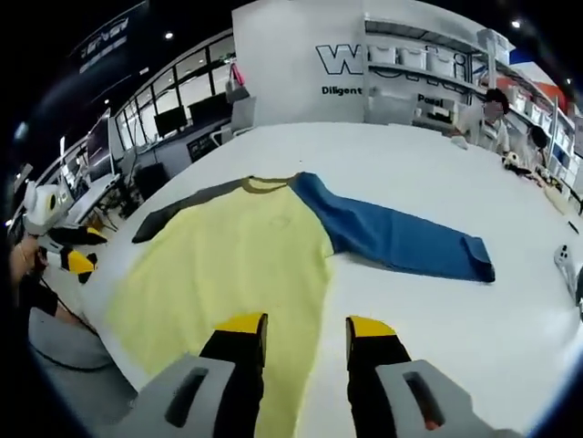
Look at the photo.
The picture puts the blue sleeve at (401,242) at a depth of 25 centimetres.
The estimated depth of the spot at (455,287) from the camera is 18 centimetres.
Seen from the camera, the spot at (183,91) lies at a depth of 267 centimetres.
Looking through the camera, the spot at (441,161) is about 46 centimetres away.
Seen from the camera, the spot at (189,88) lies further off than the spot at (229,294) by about 242 centimetres.
